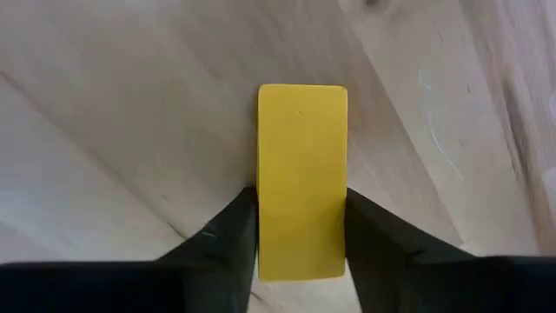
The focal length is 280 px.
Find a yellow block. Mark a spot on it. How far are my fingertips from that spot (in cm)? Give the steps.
Where the fingertips would meet: pixel (304, 203), depth ≈ 10.9 cm
Yellow block: pixel (301, 147), depth ≈ 8.7 cm
Ahead = object depth - fingertip depth = 8.7 - 10.9 = -2.2 cm
Right of the fingertips ≈ -0.3 cm
Down from the fingertips ≈ -2.1 cm
Distance = √(ahead² + right² + down²) = √((-2.2)² + (-0.3)² + (-2.1)²) = 3.1 cm
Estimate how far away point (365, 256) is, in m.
0.080
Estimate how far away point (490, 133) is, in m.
0.101
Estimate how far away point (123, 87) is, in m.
0.076
